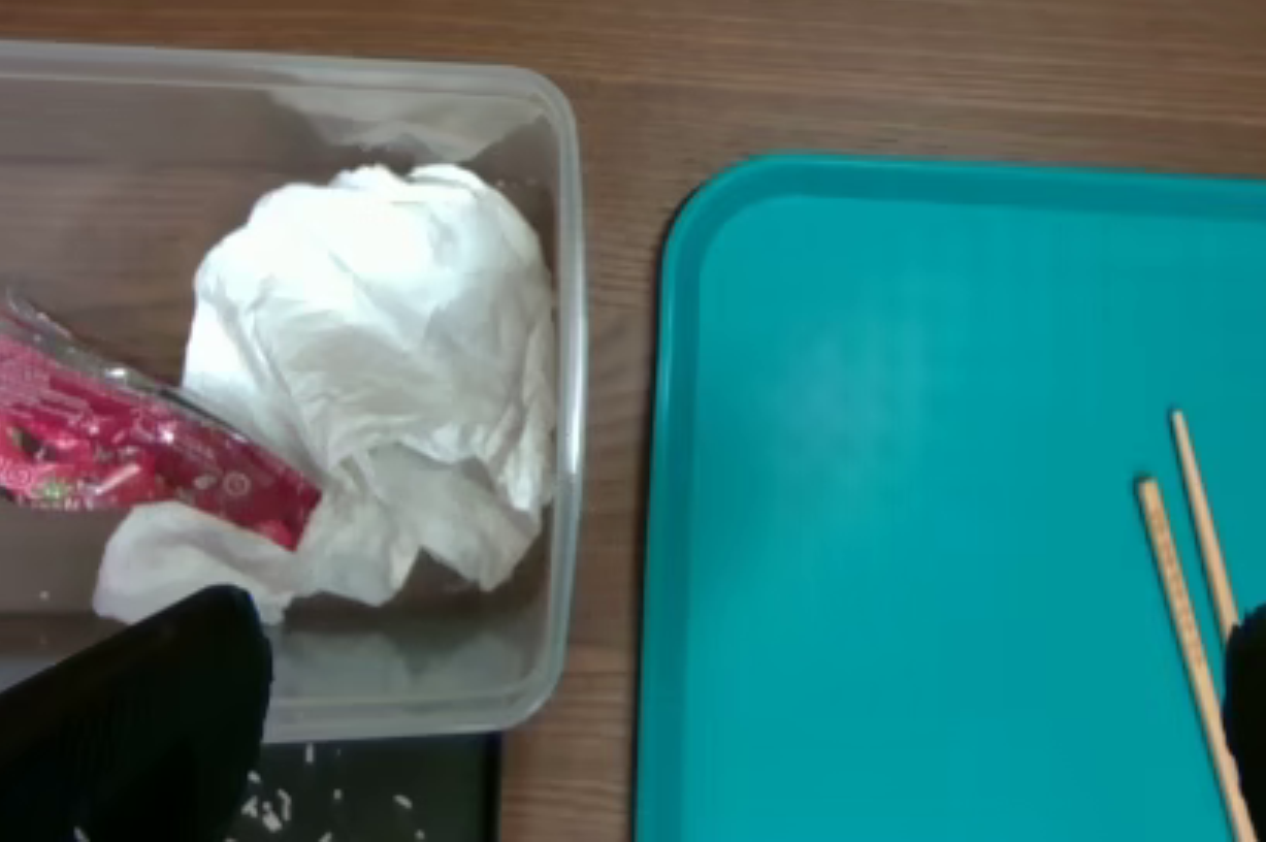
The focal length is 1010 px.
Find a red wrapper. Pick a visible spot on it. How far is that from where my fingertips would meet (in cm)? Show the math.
Where the fingertips would meet: pixel (742, 645), depth ≈ 9.5 cm
Red wrapper: pixel (57, 434), depth ≈ 32.4 cm
Ahead = object depth - fingertip depth = 32.4 - 9.5 = 22.9 cm
Right of the fingertips ≈ -22.5 cm
Down from the fingertips ≈ 1.3 cm
Straight-line distance = √(ahead² + right² + down²) = √(22.9² + (-22.5)² + 1.3²) = 32.1 cm
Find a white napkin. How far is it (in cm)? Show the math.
Position in the image: (372, 320)
Edge pixels: (323, 187), (323, 589)
Apparent size = 589 - 187 = 402 px
Actual size ≈ 13.8 cm
Distance from the camera = focal length × actual size / apparent size = 1010 × 13.8 / 402 = 34.7 cm
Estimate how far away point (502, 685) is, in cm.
28.7
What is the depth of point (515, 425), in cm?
35.3
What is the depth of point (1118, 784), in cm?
38.0
